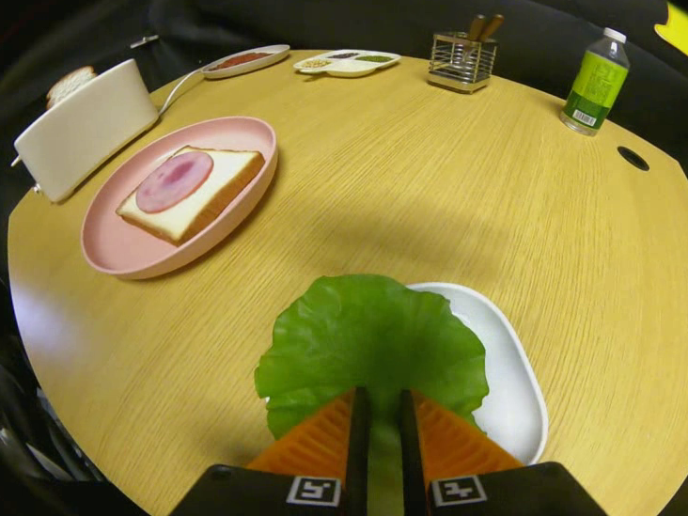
Question: If you measured straight from the spot at 627,164 to the spot at 477,94 with a ruler, what would you get?
1. 15.7cm 2. 36.9cm 3. 56.7cm 4. 24.1cm
Answer: 4. 24.1cm

Question: Checking: how far is the spot at 588,118 from my camera right now?
1. 3.8cm 2. 7.3cm 3. 27.1cm 4. 14.0cm
Answer: 3. 27.1cm

Question: How far does the camera sit from the spot at 477,94?
1. 35.7cm 2. 62.9cm 3. 110.9cm
Answer: 1. 35.7cm

Question: What's the range from the camera to the spot at 391,366?
1. 19.9cm 2. 14.0cm 3. 9.8cm
Answer: 2. 14.0cm

Question: Tell me the distance from the viewpoint to the spot at 262,213.
1. 23.4cm 2. 133.6cm 3. 74.8cm 4. 41.9cm
Answer: 1. 23.4cm

